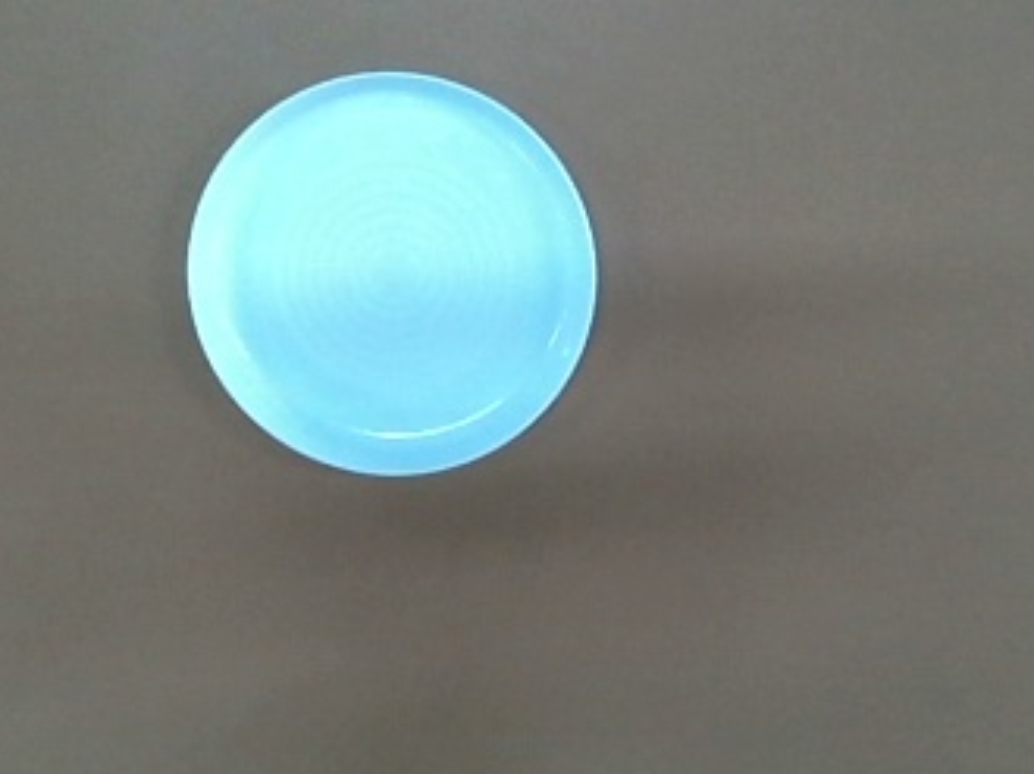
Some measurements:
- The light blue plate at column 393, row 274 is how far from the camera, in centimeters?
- 56.2 centimeters, roughly.
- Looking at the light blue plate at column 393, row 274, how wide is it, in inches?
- Just about 7.3 inches.
